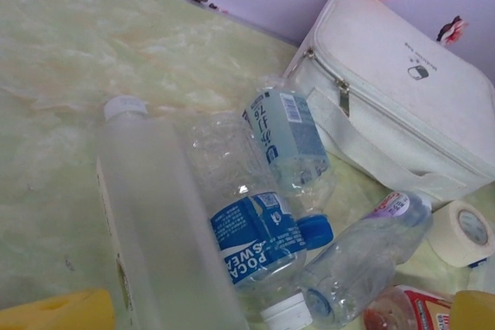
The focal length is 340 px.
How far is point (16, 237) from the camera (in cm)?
21.0
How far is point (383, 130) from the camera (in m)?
0.331
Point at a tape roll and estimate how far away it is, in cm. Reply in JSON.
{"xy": [463, 233], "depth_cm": 35.3}
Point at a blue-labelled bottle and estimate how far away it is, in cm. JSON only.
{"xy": [255, 245], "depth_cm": 21.5}
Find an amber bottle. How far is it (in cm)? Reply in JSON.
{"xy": [410, 328], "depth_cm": 23.8}
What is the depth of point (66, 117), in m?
0.268
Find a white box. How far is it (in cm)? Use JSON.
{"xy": [405, 103], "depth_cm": 32.5}
